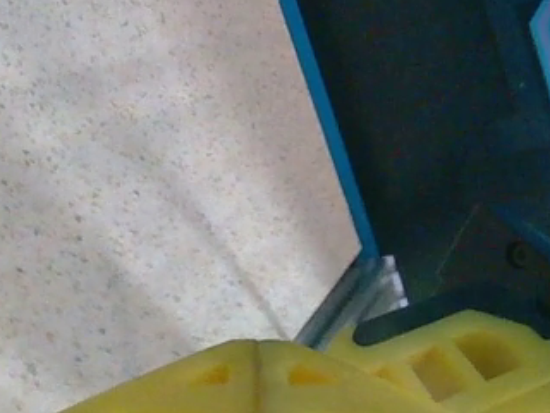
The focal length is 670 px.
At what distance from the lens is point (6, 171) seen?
0.306 metres

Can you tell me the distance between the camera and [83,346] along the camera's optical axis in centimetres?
33.0

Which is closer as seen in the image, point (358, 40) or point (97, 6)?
point (97, 6)

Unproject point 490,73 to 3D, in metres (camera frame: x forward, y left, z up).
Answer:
(0.629, -0.203, 0.126)

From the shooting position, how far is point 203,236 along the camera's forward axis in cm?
43.7

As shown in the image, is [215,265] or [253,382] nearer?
[253,382]

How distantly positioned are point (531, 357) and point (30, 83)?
10.92 inches

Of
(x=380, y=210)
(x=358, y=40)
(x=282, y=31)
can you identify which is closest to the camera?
(x=282, y=31)

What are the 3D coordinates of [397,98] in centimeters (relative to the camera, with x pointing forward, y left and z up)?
(67.2, -12.4, 10.9)

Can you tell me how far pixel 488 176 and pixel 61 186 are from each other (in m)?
0.456

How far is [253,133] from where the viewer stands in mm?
523

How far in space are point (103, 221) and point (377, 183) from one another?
407 millimetres

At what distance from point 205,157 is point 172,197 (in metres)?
0.053

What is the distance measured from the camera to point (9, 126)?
311 mm

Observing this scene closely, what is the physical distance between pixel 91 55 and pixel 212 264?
6.02 inches

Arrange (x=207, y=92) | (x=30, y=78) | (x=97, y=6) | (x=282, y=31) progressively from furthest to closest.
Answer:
(x=282, y=31), (x=207, y=92), (x=97, y=6), (x=30, y=78)

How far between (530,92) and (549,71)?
2.5 centimetres

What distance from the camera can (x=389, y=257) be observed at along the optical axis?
72.4cm

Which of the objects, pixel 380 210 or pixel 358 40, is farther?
pixel 380 210

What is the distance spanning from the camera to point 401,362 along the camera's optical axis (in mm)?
127

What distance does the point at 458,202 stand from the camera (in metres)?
0.684

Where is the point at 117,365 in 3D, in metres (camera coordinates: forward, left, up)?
(0.348, 0.080, -0.080)

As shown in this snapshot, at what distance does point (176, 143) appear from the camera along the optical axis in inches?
16.89
